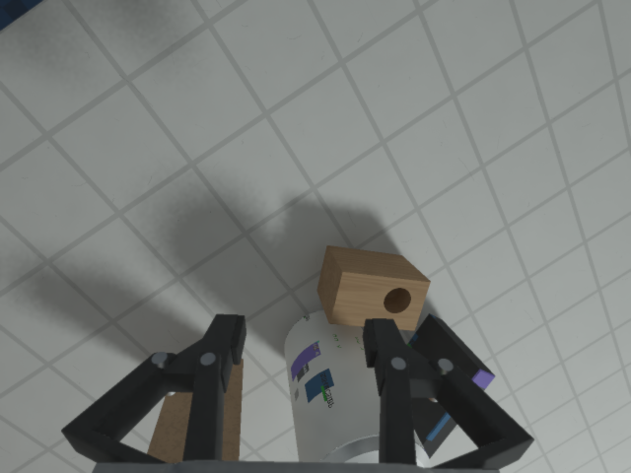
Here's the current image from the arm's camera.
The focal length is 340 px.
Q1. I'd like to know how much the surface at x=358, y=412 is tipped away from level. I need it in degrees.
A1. 90 degrees

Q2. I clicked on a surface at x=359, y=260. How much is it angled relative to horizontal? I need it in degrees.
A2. 90 degrees

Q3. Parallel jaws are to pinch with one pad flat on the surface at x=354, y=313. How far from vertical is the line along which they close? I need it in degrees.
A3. 0 degrees

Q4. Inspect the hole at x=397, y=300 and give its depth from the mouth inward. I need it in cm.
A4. 1.9cm

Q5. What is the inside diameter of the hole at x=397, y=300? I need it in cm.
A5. 1.9cm

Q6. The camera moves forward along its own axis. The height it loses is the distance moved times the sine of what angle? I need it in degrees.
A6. 69 degrees

